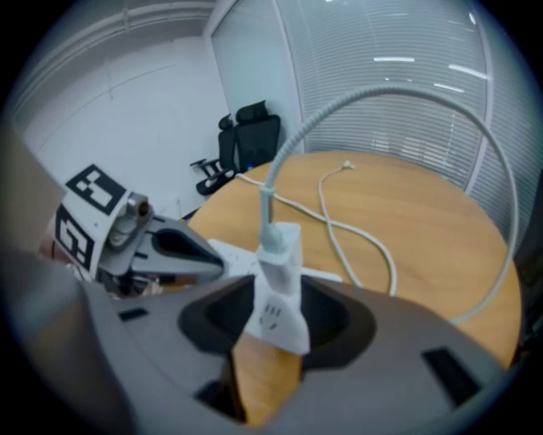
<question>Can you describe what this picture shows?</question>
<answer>A fisheye view shows a grey gripper holding a white object with a cable over a round wooden table, with black office chairs and glass partitions with blinds behind it.</answer>
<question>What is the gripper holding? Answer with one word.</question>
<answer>Plug</answer>
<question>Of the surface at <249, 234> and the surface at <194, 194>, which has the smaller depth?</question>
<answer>surface at <249, 234></answer>
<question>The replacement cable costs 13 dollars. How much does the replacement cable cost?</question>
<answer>The replacement cable costs 13 dollars.</answer>
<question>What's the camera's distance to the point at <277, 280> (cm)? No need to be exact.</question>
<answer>11</answer>
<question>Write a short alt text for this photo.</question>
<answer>Gripper holding a white plug</answer>
